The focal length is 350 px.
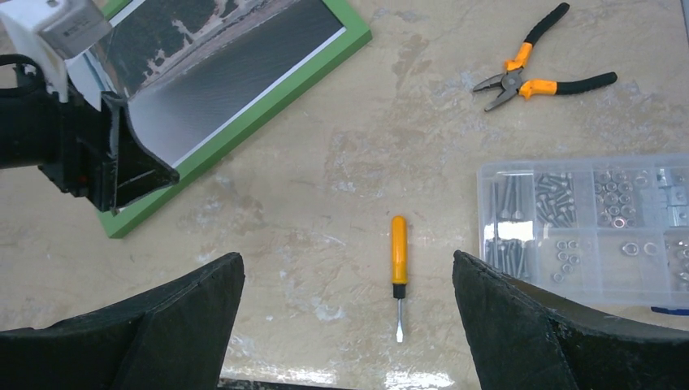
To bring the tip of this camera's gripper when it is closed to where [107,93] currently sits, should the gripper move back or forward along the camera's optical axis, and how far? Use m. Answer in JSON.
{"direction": "forward", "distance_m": 0.119}

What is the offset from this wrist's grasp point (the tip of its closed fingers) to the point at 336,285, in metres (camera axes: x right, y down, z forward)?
(-0.014, 0.072, 0.256)

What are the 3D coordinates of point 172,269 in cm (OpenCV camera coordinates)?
(-23.2, 9.0, 45.6)

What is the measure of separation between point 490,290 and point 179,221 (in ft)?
1.472

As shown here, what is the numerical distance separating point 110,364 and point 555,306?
0.098 meters

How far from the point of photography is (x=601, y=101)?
37.1 centimetres

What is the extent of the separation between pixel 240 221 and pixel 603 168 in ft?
1.320

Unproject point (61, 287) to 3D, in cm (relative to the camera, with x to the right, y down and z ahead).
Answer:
(-41.0, 12.4, 49.3)

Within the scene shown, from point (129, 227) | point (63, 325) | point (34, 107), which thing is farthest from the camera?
point (129, 227)

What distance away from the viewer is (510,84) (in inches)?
15.18

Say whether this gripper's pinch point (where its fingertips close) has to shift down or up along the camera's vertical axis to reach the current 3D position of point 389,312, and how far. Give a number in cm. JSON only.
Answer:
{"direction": "down", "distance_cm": 9.7}

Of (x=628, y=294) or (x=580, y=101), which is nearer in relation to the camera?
(x=628, y=294)

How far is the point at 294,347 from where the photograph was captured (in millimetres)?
404

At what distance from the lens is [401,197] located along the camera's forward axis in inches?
15.92

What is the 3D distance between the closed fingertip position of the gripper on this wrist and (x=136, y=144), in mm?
246

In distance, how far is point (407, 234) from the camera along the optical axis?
396 millimetres

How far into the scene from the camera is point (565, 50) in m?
0.389

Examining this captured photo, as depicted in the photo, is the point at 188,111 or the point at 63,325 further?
the point at 188,111

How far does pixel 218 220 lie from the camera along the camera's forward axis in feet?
1.483

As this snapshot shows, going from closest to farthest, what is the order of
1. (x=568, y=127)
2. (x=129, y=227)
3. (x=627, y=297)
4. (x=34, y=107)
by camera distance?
(x=34, y=107) → (x=627, y=297) → (x=568, y=127) → (x=129, y=227)

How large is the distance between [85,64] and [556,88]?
0.668m

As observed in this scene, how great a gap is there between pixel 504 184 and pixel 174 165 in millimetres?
410

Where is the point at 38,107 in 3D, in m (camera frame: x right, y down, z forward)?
(-0.234, -0.069, 0.261)

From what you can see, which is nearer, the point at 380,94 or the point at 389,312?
the point at 389,312

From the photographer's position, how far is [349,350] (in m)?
0.389

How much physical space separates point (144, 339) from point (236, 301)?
0.200 ft

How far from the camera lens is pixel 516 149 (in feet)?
1.260
